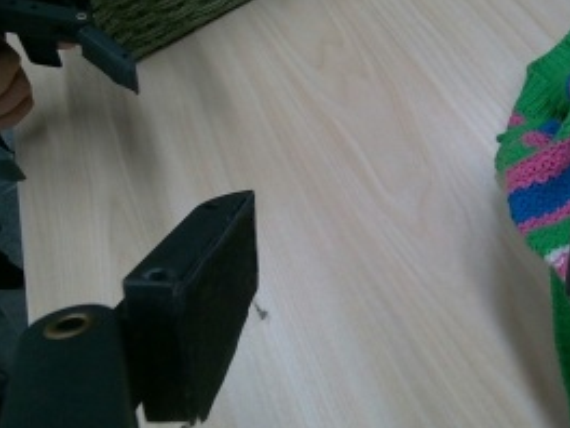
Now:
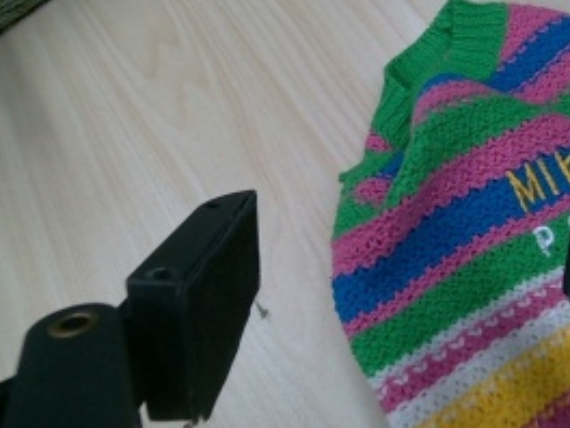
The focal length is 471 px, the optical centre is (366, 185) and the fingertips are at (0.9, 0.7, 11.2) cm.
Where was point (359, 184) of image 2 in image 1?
[523, 135]
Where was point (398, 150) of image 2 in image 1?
[548, 118]
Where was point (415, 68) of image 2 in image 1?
[549, 70]
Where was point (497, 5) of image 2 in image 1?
out of view
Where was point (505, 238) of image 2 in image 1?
out of view
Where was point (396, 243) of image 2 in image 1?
[562, 169]
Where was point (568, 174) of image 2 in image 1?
out of view
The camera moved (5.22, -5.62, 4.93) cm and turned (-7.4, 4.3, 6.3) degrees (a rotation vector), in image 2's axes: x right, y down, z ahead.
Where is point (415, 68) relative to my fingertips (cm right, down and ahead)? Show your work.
In image 1: (549, 70)
Lens distortion: small
Corrected for the turn = (549, 70) rotated by (7.4, -4.3, -6.3) degrees = (499, -11)
Shift in x = 499 - 415 = 84 px
Pixels from centre = 499 - 366 = 133 px
Depth = (focal length * move right - pixels from centre * move ahead) / shift = (471 * 5.22 - 133 * 4.93) / 84 = (2458.62 - 655.69) / 84 = 1802.93 / 84 = 21.5 cm
Right of the camera = (x - centre x) * depth / focal length = (415 - 366) * 21.5 / 471 = 2.2 cm
Down from the camera = (y - centre y) * depth / focal length = (68 - 185) * 21.5 / 471 = -5.3 cm
Offset = (right, down, depth) - fingertips = (2.2, -5.3, 21.5) - (0.9, 0.7, 11.2) = (1.3, -6.0, 10.3) cm
Between the fingers? no
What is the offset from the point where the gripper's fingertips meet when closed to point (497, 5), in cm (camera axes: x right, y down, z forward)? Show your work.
In image 1: out of view, so can't triangulate
Depth: about 20.9 cm
Right of the camera = (x - centre x) * depth / focal length = (497 - 366) * 20.9 / 471 = 5.8 cm
Down from the camera = (y - centre y) * depth / focal length = (5 - 185) * 20.9 / 471 = -8.0 cm
Offset = (right, down, depth) - fingertips = (5.8, -8.0, 20.9) - (0.9, 0.7, 11.2) = (4.9, -8.7, 9.7) cm
Between the fingers? no
